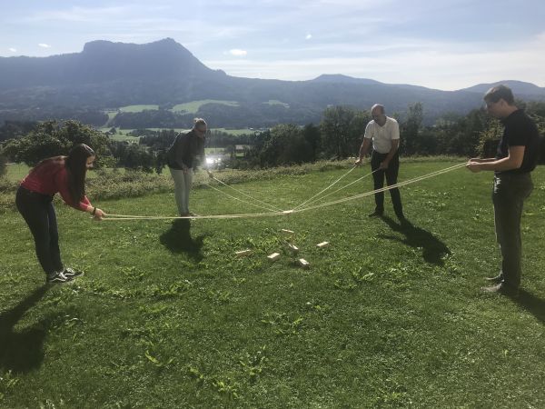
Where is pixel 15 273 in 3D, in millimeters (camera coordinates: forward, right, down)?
(6758, -4878, 1304)

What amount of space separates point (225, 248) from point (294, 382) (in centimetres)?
412

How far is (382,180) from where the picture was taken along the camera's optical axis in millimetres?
9766

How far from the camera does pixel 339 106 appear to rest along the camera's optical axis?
7144 cm

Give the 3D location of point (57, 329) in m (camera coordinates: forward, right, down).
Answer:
(5.10, -3.08, 1.79)

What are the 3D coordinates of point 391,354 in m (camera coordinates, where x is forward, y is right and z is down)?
(4.52, 1.51, 1.91)

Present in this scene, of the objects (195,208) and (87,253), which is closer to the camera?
(87,253)

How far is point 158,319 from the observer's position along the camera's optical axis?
17.4 feet

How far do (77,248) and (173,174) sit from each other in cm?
288

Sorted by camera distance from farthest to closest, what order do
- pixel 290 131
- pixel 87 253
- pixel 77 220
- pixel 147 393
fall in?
pixel 290 131
pixel 77 220
pixel 87 253
pixel 147 393

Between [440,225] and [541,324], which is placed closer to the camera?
[541,324]

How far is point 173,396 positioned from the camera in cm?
398

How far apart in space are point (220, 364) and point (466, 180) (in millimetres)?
12999

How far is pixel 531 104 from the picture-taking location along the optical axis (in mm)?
70688

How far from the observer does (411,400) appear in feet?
12.6

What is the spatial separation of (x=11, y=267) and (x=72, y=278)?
1536mm

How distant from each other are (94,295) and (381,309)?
470 centimetres

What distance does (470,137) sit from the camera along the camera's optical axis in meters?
65.8

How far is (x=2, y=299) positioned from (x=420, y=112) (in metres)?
75.5

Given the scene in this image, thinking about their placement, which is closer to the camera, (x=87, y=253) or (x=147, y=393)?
(x=147, y=393)

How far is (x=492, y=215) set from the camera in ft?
31.6

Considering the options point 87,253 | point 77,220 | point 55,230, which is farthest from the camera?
point 77,220

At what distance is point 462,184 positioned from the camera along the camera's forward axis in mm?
13273
